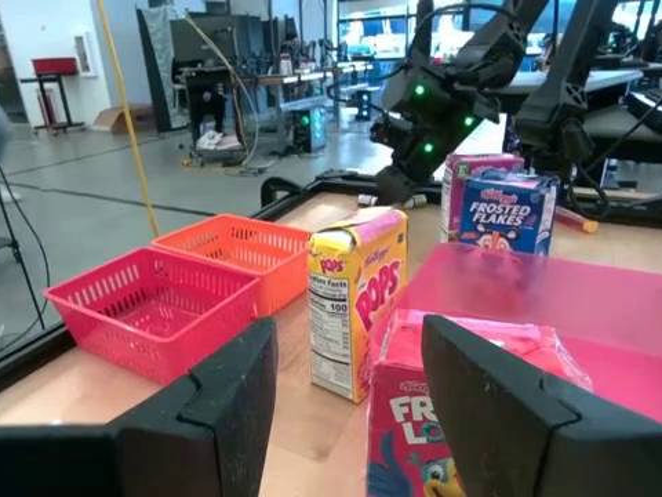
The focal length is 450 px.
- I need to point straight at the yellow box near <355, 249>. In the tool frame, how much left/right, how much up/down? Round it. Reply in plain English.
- Move the gripper 0.02m right and 0.04m down.
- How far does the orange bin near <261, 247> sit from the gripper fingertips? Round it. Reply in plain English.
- approx 0.40m
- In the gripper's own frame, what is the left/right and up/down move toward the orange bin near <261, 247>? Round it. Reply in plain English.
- Shift 0.06m left and 0.11m down.
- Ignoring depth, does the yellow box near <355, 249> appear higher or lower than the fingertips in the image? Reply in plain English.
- In the image, the yellow box near <355, 249> appears higher than the fingertips.
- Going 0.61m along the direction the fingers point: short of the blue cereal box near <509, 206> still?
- nope
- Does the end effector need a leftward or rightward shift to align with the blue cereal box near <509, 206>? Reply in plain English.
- Looks like right.
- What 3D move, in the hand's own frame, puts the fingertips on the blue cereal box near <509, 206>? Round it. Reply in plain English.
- Move 0.17m right, 0.04m down and 0.29m forward.
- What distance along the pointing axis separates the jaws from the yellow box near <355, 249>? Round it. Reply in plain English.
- Approx. 0.16m.
